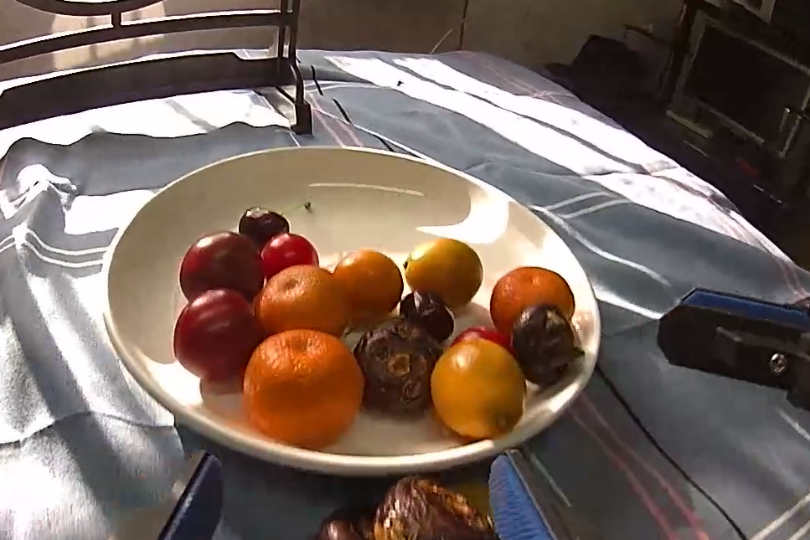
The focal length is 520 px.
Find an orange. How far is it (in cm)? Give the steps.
Position in the image: (301, 378)
Edge pixels: (246, 369), (360, 404)
Size in pixels = sqrt((360 - 246)**2 + (404 - 369)**2) = 119 px
True size ~ 4.5 cm
Distance from the camera = focal length * true size / size in pixels = 520 * 4.5 / 119 = 19.7 cm
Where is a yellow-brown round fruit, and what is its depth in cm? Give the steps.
Position in the image: (478, 389)
Edge pixels: (478, 338), (478, 439)
Size in pixels = 439 - 338 = 101 px
True size ~ 3.9 cm
Distance from the camera = focal length * true size / size in pixels = 520 * 3.9 / 101 = 20.1 cm
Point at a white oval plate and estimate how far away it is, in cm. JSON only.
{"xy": [367, 197], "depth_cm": 34.7}
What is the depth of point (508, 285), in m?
0.25
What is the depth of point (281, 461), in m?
0.17
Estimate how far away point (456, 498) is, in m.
0.16
